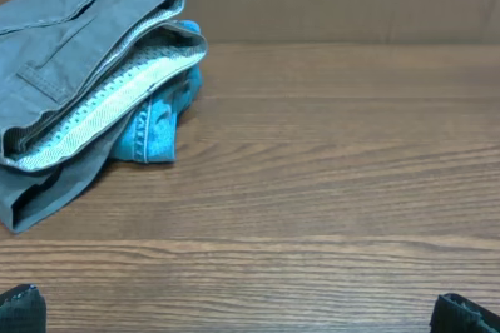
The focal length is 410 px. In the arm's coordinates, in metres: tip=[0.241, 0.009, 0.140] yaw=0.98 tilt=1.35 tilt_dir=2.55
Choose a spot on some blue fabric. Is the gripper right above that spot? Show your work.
Blue fabric: at (145, 143)
Where the gripper would land: below the picture
Gap right in the picture: about -0.079 m
Gap up in the picture: about 0.238 m
Picture right, in the arm's axes = (cos(yaw), sin(yaw)) = (cos(0.98), sin(0.98)) = (0.557, 0.830)
Picture up, in the arm's axes = (-sin(yaw), cos(yaw)) = (-0.830, 0.557)
Move = gap right * picture right + gap up * picture up = -0.079 * (0.557, 0.830) + 0.238 * (-0.830, 0.557) = (-0.242, 0.067) m
Goal = tip + move = (0.241, 0.009) + (-0.242, 0.067) = (-0.001, 0.076) m
Length of the move = sqrt((-0.242)^2 + 0.067^2) = 0.251 m
Lined up (within 0.02 m)? 0.251 >= 0.02, so no
